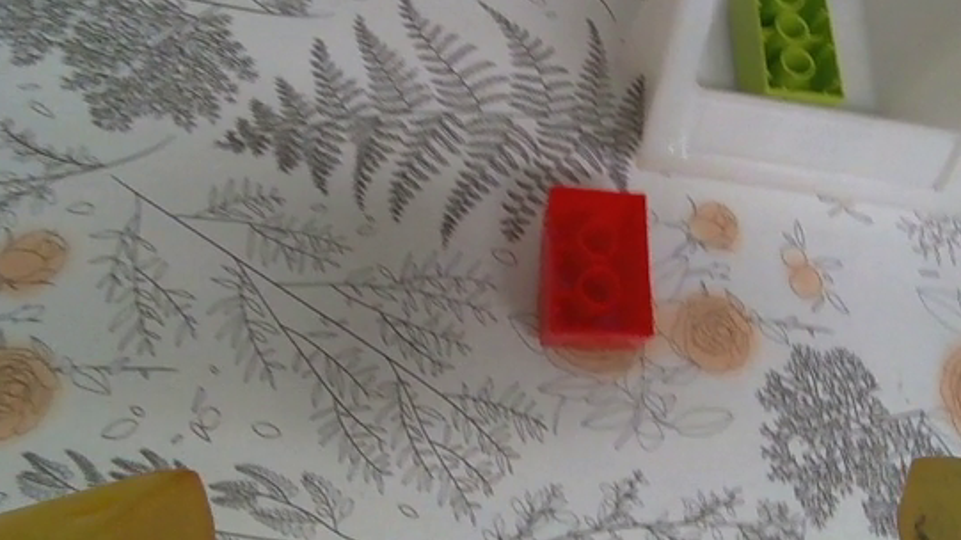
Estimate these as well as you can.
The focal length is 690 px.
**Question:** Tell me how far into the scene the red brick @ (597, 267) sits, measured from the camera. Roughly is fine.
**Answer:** 215mm

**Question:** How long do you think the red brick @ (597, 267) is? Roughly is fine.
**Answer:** 50mm

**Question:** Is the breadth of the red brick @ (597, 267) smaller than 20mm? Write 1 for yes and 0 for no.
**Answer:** 0

